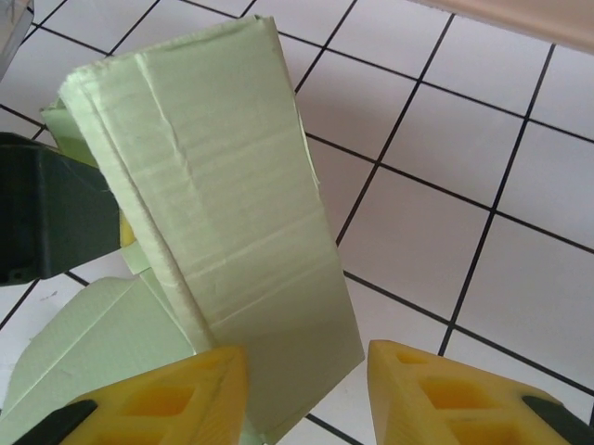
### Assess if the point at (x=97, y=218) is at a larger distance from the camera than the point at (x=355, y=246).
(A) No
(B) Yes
A

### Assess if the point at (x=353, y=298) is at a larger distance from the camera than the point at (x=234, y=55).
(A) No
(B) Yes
B

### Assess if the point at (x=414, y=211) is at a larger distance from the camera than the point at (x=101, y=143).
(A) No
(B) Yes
B

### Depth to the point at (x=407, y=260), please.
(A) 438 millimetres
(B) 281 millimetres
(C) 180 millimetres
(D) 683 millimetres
B

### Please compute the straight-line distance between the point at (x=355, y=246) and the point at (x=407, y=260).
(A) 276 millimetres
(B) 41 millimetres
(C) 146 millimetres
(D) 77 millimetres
B

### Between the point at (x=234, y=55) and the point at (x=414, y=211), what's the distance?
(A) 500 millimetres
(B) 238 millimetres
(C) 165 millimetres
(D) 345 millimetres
B

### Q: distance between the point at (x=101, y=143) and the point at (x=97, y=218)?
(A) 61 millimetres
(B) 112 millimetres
B

